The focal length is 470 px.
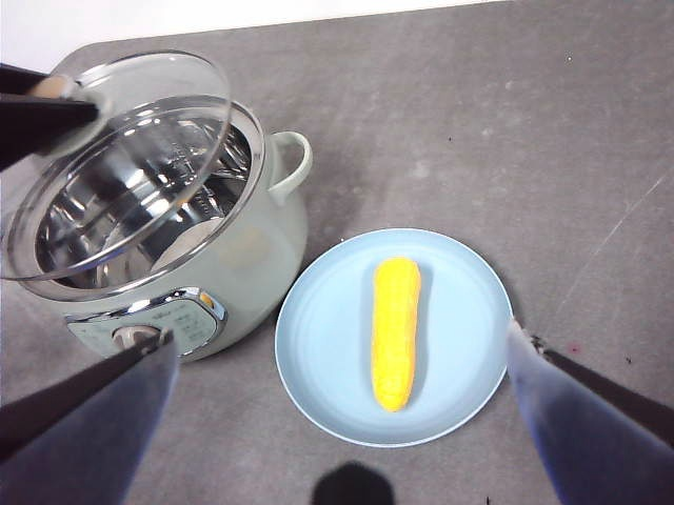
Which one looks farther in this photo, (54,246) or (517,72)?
(517,72)

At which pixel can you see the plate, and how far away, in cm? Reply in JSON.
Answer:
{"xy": [453, 359], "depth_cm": 38.7}

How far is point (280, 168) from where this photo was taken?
0.408 metres

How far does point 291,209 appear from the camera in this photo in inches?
16.92

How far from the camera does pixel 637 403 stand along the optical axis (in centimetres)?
9.2

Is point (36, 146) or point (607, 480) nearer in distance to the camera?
point (607, 480)

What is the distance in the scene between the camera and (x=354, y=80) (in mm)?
666

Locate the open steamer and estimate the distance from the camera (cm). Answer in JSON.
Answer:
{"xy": [254, 254], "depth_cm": 39.1}

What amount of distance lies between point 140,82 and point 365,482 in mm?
401

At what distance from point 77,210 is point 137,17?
0.592 metres

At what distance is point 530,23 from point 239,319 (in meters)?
0.553

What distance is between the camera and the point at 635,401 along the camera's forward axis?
0.305ft

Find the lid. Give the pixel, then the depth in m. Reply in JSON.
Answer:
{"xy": [117, 158], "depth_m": 0.479}

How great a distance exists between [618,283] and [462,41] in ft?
1.367

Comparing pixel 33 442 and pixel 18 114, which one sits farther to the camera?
pixel 18 114

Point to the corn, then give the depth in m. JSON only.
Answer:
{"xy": [397, 331], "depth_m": 0.378}

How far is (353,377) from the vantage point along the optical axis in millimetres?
398

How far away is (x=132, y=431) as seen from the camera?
10.5 cm

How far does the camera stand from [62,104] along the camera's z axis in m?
0.355

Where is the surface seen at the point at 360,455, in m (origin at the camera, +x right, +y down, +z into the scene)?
(0.011, 0.156, 0.364)

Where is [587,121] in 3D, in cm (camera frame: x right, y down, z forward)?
(25.9, -13.9, 51.3)
